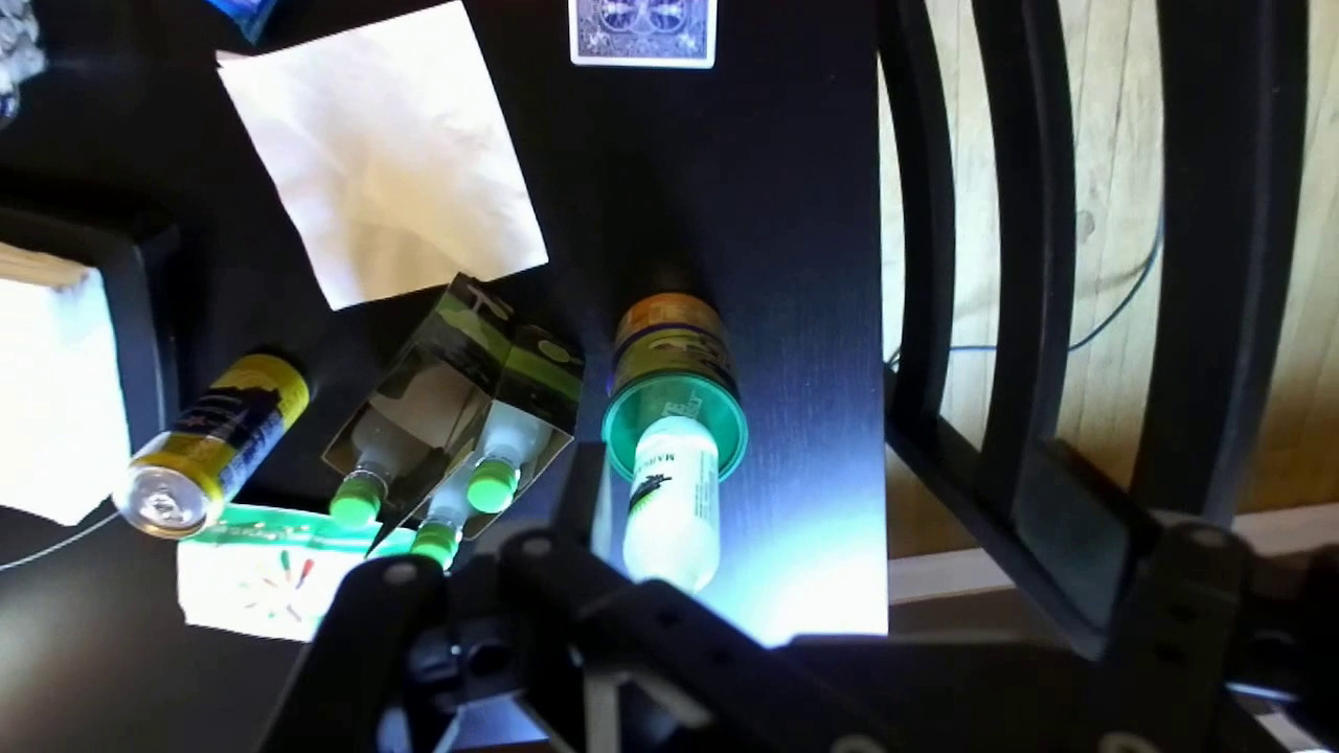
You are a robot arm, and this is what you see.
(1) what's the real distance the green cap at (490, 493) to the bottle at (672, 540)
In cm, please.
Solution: Around 12.0 centimeters
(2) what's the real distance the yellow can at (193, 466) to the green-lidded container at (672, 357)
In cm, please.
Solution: Around 28.7 centimeters
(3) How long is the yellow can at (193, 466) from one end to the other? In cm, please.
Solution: Around 14.4 centimeters
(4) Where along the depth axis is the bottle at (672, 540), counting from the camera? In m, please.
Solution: Around 0.363 meters
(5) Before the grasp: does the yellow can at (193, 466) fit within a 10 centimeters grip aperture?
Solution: Yes
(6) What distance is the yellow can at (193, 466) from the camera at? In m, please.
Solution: Around 0.448 meters
